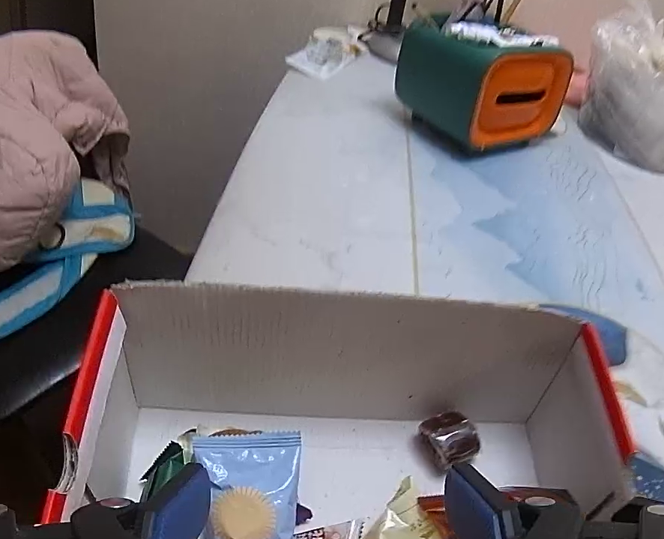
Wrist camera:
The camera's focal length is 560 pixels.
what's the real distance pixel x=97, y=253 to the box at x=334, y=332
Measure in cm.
71.4 cm.
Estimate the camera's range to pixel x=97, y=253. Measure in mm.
904 mm.
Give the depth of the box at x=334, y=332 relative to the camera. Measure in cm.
31.9 cm.
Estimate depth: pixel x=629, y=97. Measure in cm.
71.1 cm.
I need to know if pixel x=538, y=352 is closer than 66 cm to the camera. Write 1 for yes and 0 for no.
1
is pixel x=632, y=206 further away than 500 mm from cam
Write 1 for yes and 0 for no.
1
